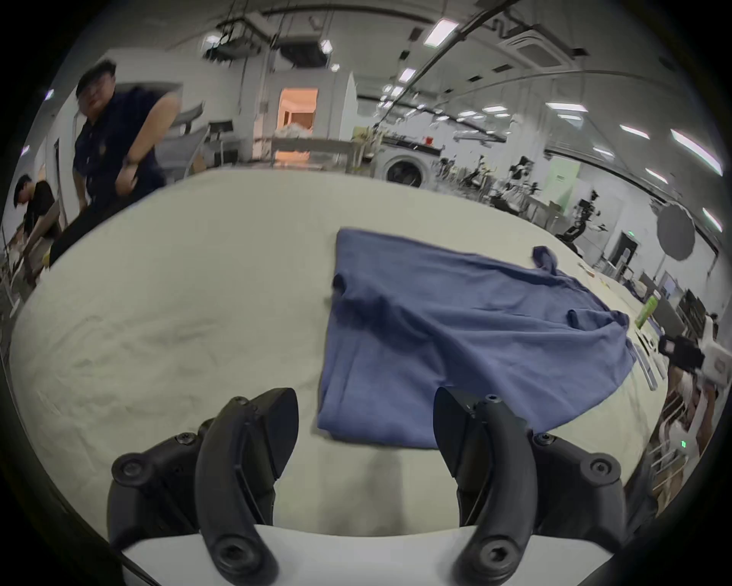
Looking through the camera, the surface at (483, 252) is about 16.4 inches away.
Between the surface at (395, 311) and the surface at (400, 417), the more distant from the lens is the surface at (395, 311).
The estimated depth of the surface at (200, 153) from the camera is 133.2 inches.
Comparing the surface at (369, 146) and the surface at (418, 385), the smaller distance from the camera belongs to the surface at (418, 385).
The depth at the surface at (476, 342) is 8.3 inches.
distance from the surface at (369, 146) to the surface at (395, 311) is roughly 296.0 inches
